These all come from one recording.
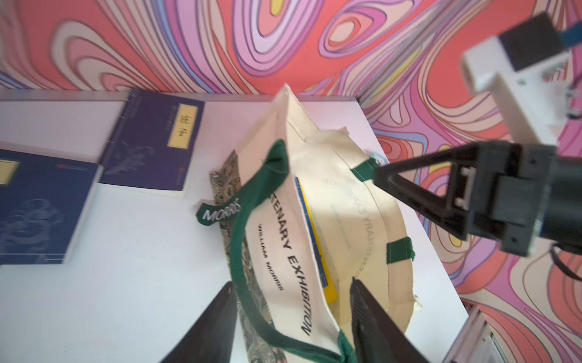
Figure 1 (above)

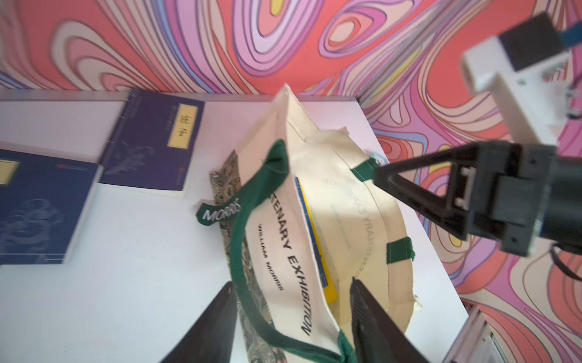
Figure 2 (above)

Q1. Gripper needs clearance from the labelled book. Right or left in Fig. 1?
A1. Right

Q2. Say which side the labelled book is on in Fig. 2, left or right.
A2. Left

